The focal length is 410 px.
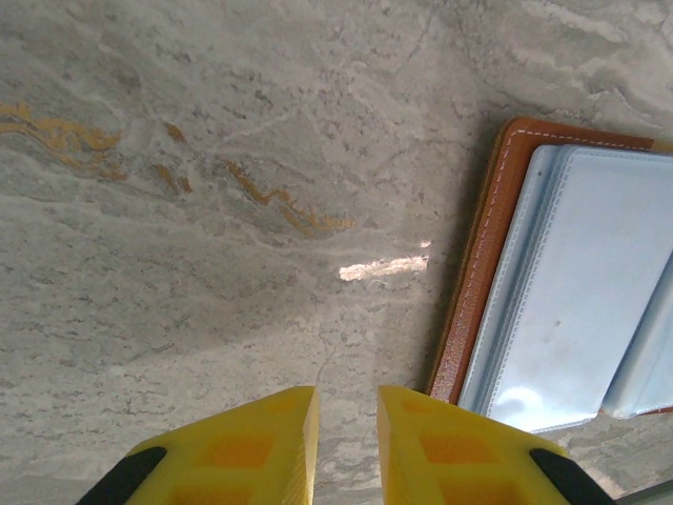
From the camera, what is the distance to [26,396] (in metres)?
0.097

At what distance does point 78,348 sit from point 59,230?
3.0 cm

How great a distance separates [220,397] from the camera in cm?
11.4

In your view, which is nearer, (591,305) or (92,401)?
(92,401)

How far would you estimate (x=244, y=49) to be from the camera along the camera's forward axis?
3.24 inches

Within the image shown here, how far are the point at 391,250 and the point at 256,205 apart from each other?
38mm

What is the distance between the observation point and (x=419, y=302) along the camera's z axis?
0.121 meters

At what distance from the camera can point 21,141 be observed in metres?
0.077

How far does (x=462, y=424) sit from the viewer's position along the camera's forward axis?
2.77 inches

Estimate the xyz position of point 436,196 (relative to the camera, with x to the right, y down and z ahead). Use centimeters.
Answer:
(2.5, -1.5, 10.9)

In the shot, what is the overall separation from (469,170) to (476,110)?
15mm

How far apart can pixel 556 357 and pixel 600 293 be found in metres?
0.024

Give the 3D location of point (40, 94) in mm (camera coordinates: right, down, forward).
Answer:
(-56, -29, 75)

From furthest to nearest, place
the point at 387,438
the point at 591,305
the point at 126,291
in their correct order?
the point at 591,305 > the point at 126,291 > the point at 387,438

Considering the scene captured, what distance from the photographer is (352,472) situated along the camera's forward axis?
0.142 metres

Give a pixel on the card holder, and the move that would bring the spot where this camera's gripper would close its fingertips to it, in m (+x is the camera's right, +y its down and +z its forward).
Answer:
(573,305), offset (0.068, -0.019, 0.029)

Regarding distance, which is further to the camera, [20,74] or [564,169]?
[564,169]

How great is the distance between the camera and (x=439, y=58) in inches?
3.71
